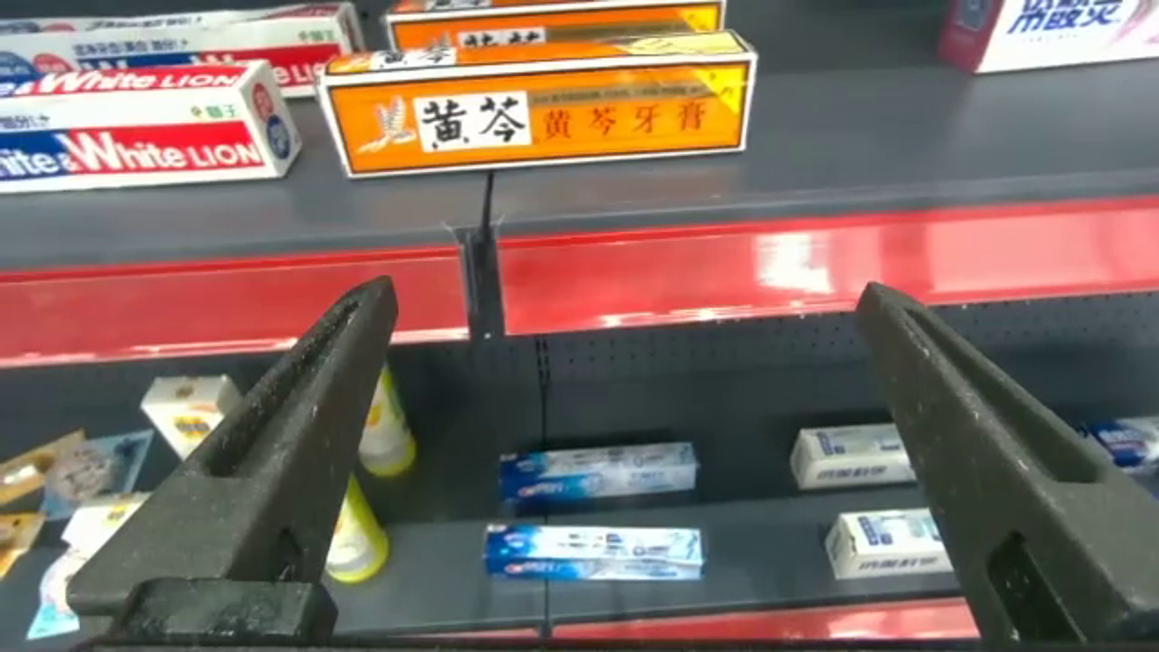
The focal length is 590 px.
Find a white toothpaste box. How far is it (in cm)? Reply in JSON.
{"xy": [882, 544], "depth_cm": 52.5}
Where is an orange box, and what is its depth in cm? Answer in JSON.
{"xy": [440, 109], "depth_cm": 26.2}
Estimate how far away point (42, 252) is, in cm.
23.8
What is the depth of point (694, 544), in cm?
56.7
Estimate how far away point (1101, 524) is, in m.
0.07
